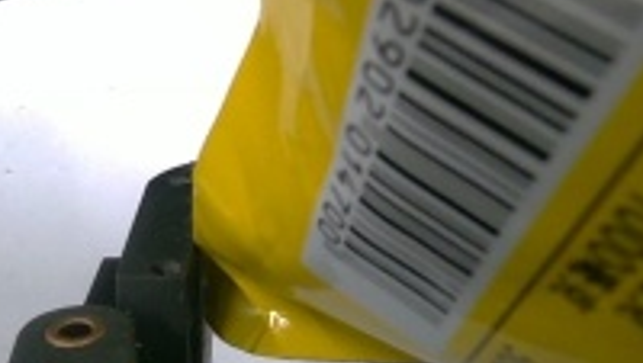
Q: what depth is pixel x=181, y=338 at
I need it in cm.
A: I'd say 8.0 centimeters.
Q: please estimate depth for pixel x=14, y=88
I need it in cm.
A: Close to 31.1 centimeters.
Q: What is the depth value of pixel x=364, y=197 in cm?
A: Somewhere near 6.1 centimeters.
